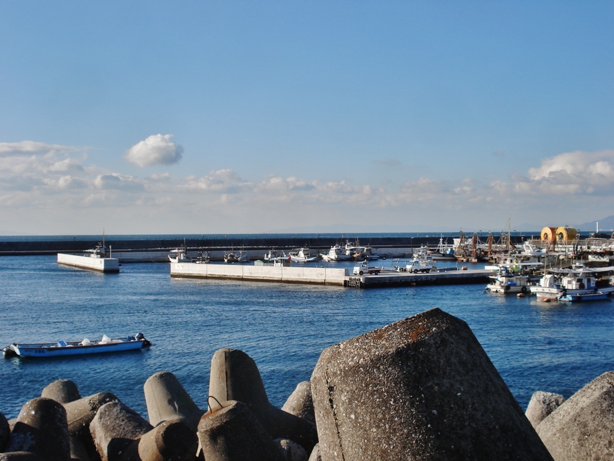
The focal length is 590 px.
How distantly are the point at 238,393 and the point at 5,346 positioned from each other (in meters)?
33.4

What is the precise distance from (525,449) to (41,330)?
44503mm

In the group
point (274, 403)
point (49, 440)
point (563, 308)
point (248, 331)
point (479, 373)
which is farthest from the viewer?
point (563, 308)

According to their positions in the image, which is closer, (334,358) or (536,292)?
(334,358)

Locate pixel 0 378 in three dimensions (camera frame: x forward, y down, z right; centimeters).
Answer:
(2930, 732, -1517)

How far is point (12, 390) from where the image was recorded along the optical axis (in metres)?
26.9

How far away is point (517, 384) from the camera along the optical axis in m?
26.1

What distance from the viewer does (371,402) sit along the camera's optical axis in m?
3.45

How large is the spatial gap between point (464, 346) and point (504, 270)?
69.5 meters

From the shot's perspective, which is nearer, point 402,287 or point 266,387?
point 266,387

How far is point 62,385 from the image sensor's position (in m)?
10.9

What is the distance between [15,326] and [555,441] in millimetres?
46558

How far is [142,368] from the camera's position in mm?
30410

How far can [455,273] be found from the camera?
251 ft

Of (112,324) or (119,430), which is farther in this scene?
(112,324)

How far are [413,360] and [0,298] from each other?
68013 millimetres

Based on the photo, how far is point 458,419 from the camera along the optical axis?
11.1 ft

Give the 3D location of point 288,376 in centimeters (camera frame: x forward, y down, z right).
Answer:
(2695, 665, -85)

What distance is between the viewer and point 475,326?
42805 millimetres

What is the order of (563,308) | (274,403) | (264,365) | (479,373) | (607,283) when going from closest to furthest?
(479,373) < (274,403) < (264,365) < (563,308) < (607,283)

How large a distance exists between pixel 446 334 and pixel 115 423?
20.7 feet

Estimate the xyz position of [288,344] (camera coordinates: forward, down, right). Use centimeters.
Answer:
(3522, 679, -107)

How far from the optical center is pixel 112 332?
1644 inches
